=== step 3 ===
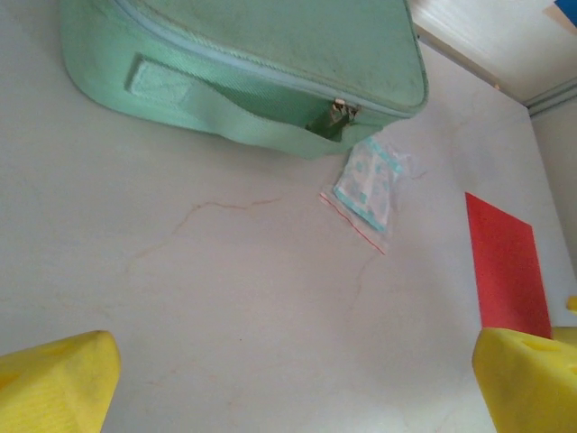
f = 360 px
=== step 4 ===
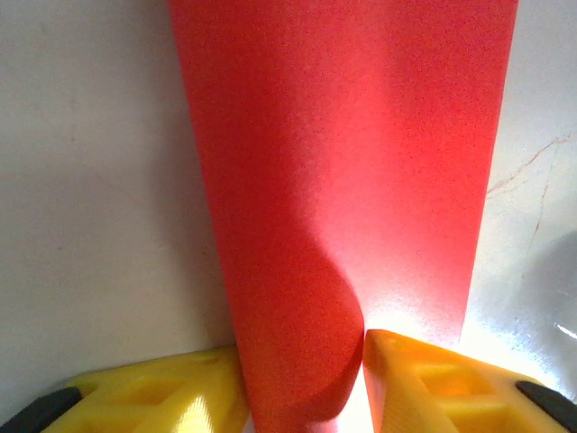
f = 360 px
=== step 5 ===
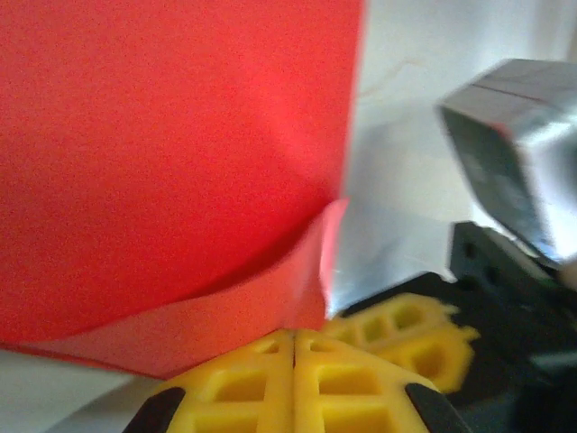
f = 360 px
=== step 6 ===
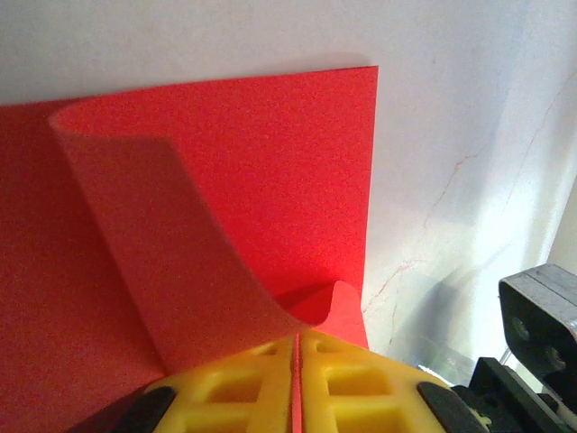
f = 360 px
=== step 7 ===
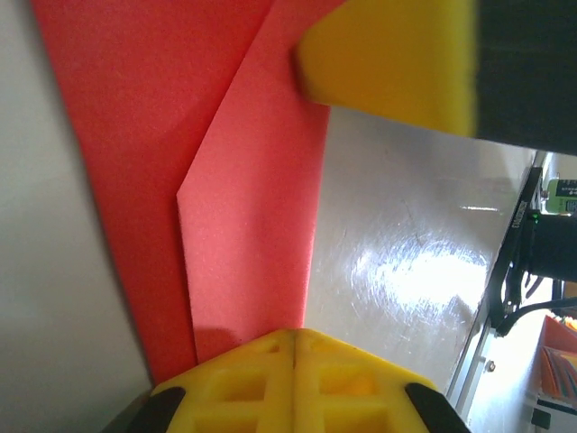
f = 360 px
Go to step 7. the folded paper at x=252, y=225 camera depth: 0.083 meters
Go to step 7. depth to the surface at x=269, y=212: 0.087 meters
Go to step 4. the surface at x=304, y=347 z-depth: 0.077 meters
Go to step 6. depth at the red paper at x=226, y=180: 0.063 meters
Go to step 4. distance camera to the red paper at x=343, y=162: 0.069 meters
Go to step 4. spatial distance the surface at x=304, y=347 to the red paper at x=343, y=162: 0.041 meters
